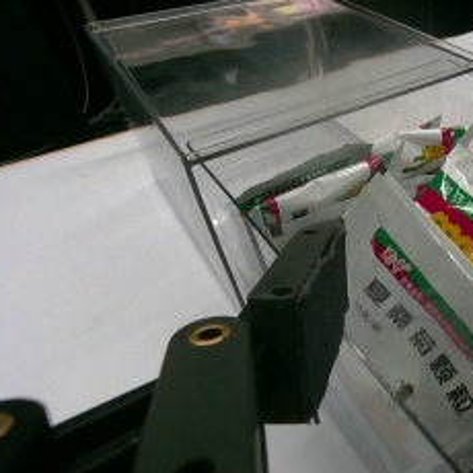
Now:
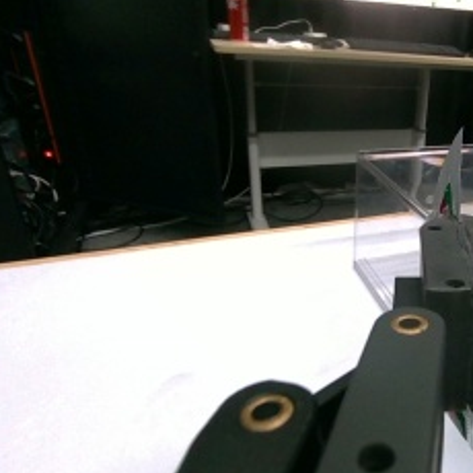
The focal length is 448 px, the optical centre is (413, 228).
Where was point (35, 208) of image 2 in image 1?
out of view
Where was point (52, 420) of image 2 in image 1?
out of view
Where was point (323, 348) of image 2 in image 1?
[101, 293]
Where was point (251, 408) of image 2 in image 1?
on the gripper
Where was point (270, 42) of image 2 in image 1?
out of view
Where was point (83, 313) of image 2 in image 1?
out of view
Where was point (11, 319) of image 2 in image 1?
out of view
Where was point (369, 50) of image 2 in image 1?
out of view
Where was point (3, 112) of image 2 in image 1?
out of view
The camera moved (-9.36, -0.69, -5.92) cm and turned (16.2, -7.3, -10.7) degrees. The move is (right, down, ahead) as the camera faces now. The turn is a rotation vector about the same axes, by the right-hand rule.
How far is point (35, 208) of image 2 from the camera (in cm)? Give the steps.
Match in image 1: out of view, so can't triangulate
Estimated depth ≈ 131.3 cm
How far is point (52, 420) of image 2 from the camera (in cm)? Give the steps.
Match in image 1: out of view, so can't triangulate
Estimated depth ≈ 24.8 cm
